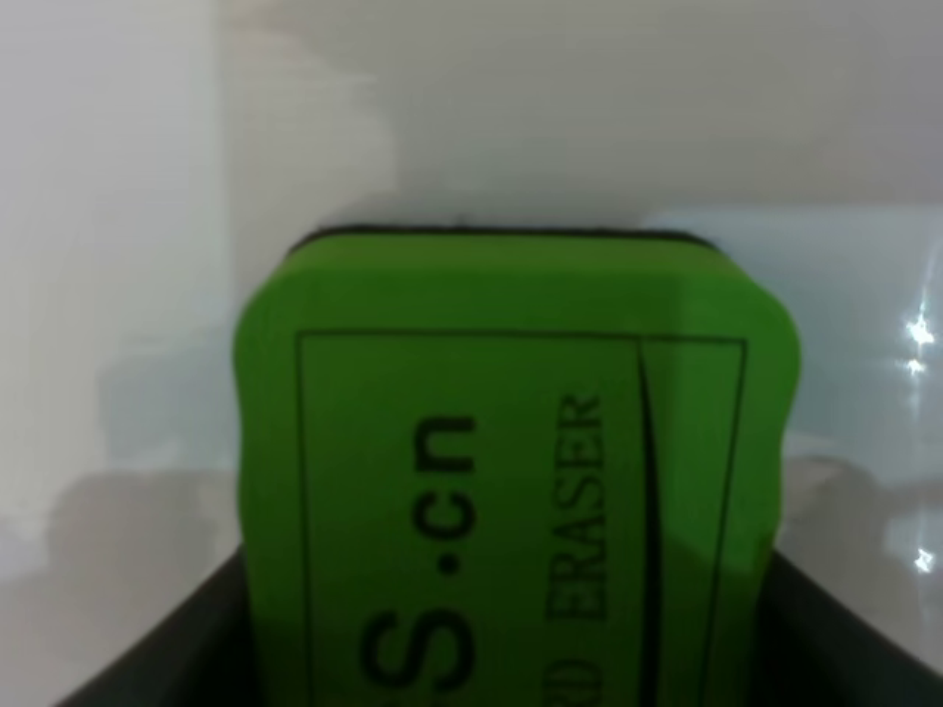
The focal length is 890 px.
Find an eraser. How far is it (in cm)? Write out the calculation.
Pixel: (517, 486)
Endpoints: (240, 465), (780, 465)
Apparent span = 780 − 240 = 540 px
Real span ≈ 5.6 cm
Depth = focal length × real span ÷ apparent span = 890 × 5.6 ÷ 540 = 9.2 cm
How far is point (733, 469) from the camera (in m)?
0.09
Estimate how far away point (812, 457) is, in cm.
12.9
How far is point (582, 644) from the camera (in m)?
0.10
